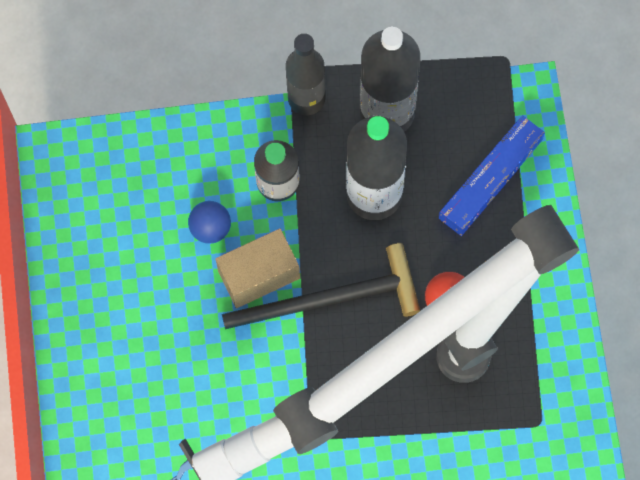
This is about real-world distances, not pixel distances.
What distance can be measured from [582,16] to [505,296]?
127.0cm

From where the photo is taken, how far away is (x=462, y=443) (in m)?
3.001

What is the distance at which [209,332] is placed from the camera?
305.4 centimetres

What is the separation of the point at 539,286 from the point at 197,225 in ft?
1.760

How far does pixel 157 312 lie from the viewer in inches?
120.61

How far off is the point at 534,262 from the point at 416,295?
510 mm

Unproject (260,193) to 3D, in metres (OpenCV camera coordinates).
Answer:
(-0.094, -0.073, 3.117)

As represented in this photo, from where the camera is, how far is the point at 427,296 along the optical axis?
9.894 ft

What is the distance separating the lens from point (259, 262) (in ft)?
9.858

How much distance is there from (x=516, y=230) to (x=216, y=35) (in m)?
1.397

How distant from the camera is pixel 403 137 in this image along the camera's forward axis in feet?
9.460

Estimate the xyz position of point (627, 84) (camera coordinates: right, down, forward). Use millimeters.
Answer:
(591, -299, 3809)

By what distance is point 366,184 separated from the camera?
2.938m

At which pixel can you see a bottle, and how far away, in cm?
[390, 76], 290.6 cm

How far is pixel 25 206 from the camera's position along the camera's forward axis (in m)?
3.114

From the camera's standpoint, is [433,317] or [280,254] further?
[280,254]

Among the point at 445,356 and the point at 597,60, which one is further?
the point at 597,60

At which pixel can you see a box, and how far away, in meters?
[491,175], 3.081 meters

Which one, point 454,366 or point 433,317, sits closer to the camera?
point 433,317
